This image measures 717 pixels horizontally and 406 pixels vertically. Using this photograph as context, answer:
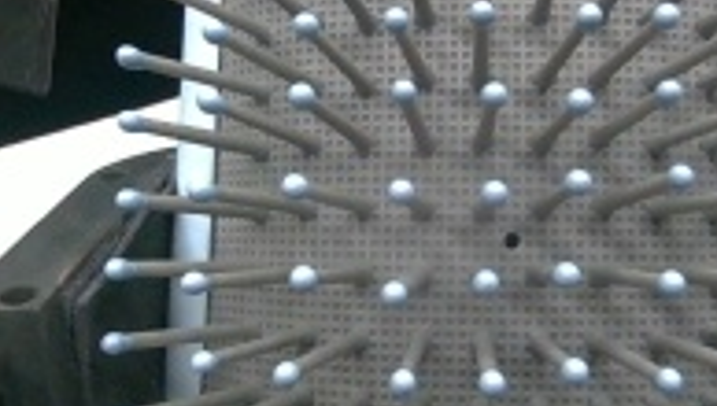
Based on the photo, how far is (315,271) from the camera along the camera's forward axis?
80 mm

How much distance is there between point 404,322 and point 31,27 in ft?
0.457

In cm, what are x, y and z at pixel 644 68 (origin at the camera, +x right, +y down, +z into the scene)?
(3.1, -1.4, 8.3)

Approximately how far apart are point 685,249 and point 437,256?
2.6 cm

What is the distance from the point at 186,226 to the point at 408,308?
0.97 inches

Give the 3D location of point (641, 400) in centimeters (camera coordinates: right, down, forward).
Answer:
(2.9, 2.0, 8.0)

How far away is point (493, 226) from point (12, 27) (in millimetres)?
144

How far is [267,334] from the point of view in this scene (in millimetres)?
85

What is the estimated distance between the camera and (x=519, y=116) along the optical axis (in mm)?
84

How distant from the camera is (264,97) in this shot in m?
0.085

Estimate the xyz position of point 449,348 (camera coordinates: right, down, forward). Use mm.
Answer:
(9, 15, 83)

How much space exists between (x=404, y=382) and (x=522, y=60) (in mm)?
35

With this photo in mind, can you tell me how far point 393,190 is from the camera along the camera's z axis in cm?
8.1

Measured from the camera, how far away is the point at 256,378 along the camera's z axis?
85mm

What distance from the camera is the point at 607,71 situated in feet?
0.258

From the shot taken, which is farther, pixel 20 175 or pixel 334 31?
pixel 20 175

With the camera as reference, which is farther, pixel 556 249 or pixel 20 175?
pixel 20 175

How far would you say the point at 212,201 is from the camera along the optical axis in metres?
0.080

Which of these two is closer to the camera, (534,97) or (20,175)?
(534,97)

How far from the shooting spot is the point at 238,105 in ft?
0.283
